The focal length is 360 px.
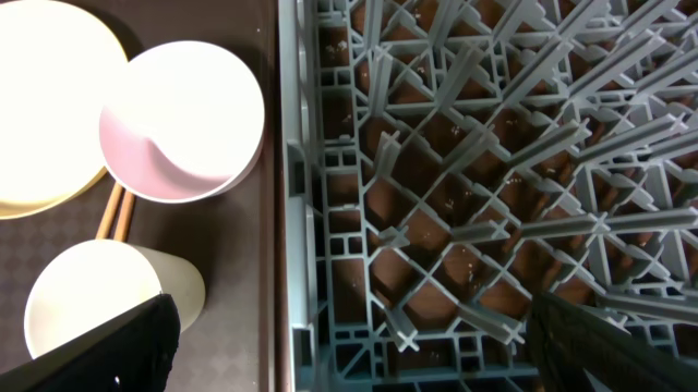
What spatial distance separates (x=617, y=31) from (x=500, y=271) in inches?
8.62

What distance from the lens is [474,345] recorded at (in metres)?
0.253

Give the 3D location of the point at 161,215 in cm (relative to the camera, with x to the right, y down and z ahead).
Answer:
(-14.5, 1.6, 27.9)

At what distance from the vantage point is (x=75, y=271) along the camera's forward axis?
19.3 cm

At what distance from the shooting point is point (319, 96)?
0.275m

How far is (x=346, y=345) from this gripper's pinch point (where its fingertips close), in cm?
17.1

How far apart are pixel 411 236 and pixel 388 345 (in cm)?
8.0

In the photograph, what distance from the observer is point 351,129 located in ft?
0.916

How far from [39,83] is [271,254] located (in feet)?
0.810

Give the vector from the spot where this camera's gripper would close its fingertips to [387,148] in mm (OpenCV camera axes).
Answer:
(24, -61, 103)

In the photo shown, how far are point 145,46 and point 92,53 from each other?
0.137 feet

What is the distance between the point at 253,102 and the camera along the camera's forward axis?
0.855 ft

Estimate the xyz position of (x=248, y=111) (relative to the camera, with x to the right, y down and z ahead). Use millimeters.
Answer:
(-77, -66, 279)

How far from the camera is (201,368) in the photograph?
0.851 ft

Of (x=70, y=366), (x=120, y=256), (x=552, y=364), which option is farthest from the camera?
(x=120, y=256)

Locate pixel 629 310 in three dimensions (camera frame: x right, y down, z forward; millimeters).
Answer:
(186, 76, 230)

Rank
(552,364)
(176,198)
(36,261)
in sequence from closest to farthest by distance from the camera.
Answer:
(552,364)
(176,198)
(36,261)

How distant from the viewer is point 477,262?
0.864ft

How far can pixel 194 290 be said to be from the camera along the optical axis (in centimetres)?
24.8

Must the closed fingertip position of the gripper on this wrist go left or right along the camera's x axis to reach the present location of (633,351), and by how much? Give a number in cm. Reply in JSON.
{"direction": "right", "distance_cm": 5.2}

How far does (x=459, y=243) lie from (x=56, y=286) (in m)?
0.250

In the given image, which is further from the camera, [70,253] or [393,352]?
[393,352]

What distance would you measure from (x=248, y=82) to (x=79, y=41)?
0.167 metres

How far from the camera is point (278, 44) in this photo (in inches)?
11.98

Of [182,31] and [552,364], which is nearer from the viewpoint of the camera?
[552,364]

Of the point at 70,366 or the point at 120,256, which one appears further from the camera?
the point at 120,256

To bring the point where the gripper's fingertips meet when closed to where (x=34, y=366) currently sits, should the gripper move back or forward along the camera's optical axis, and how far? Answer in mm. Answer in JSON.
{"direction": "back", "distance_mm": 35}
